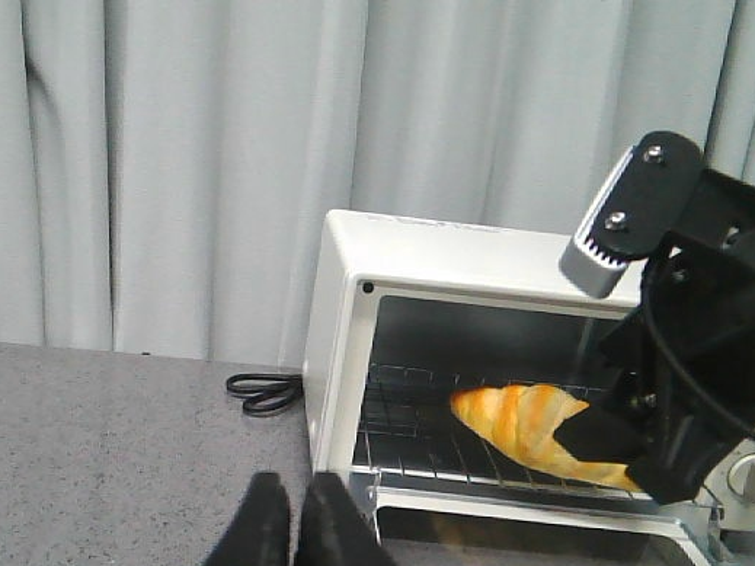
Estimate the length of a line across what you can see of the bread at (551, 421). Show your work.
True size: about 5.9 cm
Edges: (536, 468), (562, 390)
Size in the image = sqrt((562 - 536)^2 + (468 - 390)^2) = 82 px
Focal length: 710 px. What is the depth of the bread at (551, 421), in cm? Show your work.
Distance = focal length * true size / size in the image = 710 * 5.9 / 82 = 51.1 cm
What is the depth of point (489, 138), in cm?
76.2
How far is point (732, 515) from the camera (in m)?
0.538
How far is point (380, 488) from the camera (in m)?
0.520
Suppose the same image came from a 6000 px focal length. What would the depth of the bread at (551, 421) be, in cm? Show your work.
Distance = focal length * true size / size in the image = 6000 * 5.9 / 82 = 431.7 cm
